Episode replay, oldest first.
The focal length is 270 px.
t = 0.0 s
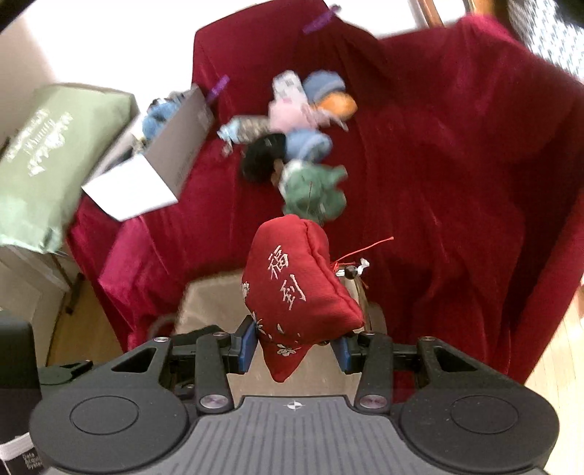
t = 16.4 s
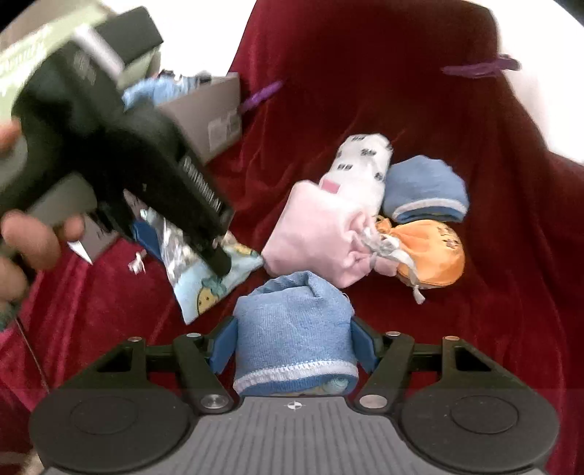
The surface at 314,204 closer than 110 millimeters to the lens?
nope
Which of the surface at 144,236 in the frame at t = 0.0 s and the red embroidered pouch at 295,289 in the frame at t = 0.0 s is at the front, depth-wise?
Between the surface at 144,236 in the frame at t = 0.0 s and the red embroidered pouch at 295,289 in the frame at t = 0.0 s, the one closer to the camera is the red embroidered pouch at 295,289 in the frame at t = 0.0 s.
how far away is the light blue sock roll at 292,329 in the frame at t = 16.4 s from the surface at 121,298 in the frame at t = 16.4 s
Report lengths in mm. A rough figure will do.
The distance separating the surface at 121,298 in the frame at t = 16.4 s and the light blue sock roll at 292,329 in the frame at t = 16.4 s is roughly 173 millimeters.
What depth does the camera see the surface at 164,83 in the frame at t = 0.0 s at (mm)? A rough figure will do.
The camera's distance to the surface at 164,83 in the frame at t = 0.0 s comes out to 512 millimeters.
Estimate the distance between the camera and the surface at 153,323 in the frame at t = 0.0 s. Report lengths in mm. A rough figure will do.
Relative to the camera, the surface at 153,323 in the frame at t = 0.0 s sits at a depth of 361 millimeters.
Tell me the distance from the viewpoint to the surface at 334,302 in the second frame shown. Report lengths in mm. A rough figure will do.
The surface at 334,302 in the second frame shown has a depth from the camera of 119 millimeters.
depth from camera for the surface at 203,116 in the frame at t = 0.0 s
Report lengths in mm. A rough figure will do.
The surface at 203,116 in the frame at t = 0.0 s appears at a camera distance of 536 millimeters.
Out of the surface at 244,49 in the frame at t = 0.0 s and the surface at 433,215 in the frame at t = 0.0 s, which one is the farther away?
Comparing the surface at 433,215 in the frame at t = 0.0 s and the surface at 244,49 in the frame at t = 0.0 s, the more distant object is the surface at 244,49 in the frame at t = 0.0 s.
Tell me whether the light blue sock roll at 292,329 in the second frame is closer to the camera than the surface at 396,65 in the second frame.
yep
